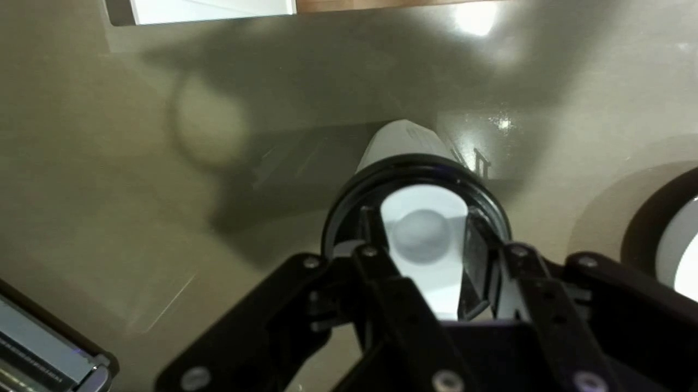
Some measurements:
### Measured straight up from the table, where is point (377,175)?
190mm

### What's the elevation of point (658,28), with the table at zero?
0mm

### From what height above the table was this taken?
371mm

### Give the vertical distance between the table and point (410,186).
199mm

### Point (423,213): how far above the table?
205mm

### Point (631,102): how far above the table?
0mm

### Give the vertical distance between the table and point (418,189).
202mm

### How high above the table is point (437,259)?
213mm

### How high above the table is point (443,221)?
207mm

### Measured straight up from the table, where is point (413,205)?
205mm

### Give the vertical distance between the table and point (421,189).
202mm

